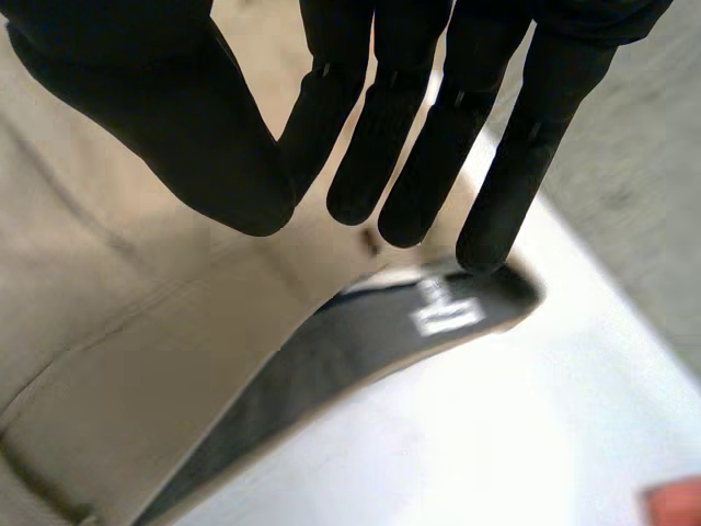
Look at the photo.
- point-to-point distance point (380, 426)–point (34, 507) (mm): 135
- front-most of point (645, 55), point (275, 388): point (275, 388)
- estimated depth of point (380, 426) (mm): 206
- point (294, 446) depth (from camera) (mm): 176
- depth to point (643, 449) (mm): 335
